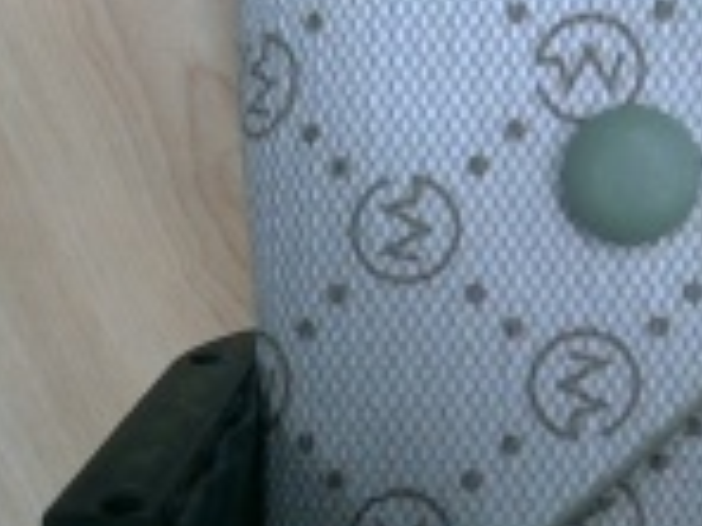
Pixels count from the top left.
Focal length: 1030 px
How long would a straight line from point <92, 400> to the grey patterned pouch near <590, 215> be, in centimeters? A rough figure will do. 19cm
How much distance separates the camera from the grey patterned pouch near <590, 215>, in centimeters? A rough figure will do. 7cm
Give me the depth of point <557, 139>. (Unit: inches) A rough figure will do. 3in
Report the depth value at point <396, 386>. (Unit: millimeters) 73mm
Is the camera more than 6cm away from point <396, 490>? Yes
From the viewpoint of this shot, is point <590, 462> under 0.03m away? No
